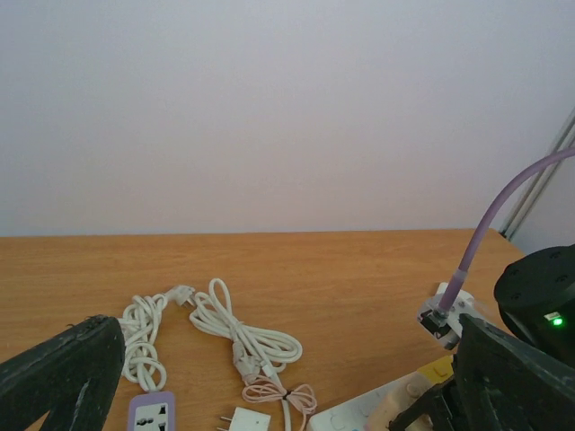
In the wrist camera view, aligning the jaws with the white power strip located at [348, 417] takes a move of 7.2 cm to the right and 32.8 cm down.
Measured along the approach axis, the fingertips are short of the white power strip located at [348, 417] by 19.8 cm.
